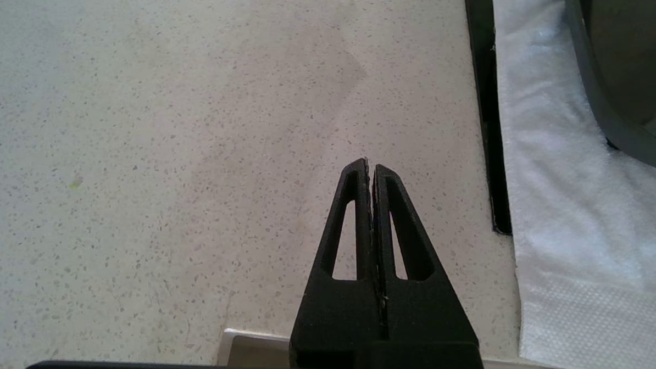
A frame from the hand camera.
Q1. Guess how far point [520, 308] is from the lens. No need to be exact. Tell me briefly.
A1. It's 29 centimetres away.

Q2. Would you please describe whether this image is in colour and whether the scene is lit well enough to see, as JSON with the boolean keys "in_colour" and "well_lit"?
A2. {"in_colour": true, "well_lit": true}

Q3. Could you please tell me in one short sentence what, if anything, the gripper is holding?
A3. The gripper isn't holding anything.

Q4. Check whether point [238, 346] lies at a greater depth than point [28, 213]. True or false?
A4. False.

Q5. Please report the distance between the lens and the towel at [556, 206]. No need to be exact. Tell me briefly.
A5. It's about 32 centimetres away.

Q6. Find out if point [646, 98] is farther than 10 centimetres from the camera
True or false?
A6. True.

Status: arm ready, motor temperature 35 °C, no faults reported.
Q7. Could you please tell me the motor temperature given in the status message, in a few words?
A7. 35 °C

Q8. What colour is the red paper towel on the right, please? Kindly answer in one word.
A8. White

